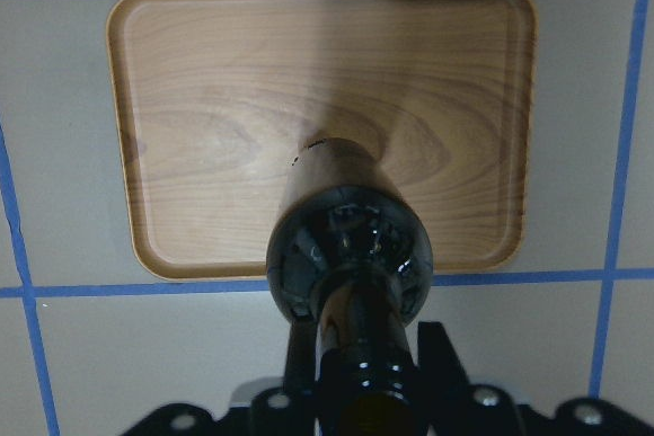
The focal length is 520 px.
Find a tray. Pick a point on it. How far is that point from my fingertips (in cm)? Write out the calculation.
Where the fingertips would meet: pixel (365, 354), depth: about 16.0 cm
Tray: pixel (233, 76), depth: about 38.8 cm
Ahead = object depth - fingertip depth = 38.8 - 16.0 = 22.8 cm
Right of the fingertips: about -8.1 cm
Down from the fingertips: about -12.5 cm
Distance = sqrt(ahead^2 + right^2 + down^2) = sqrt(22.8^2 + (-8.1)^2 + (-12.5)^2) = 27.2 cm
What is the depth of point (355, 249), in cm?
20.7
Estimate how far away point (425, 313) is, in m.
0.444
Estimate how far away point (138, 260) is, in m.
0.418
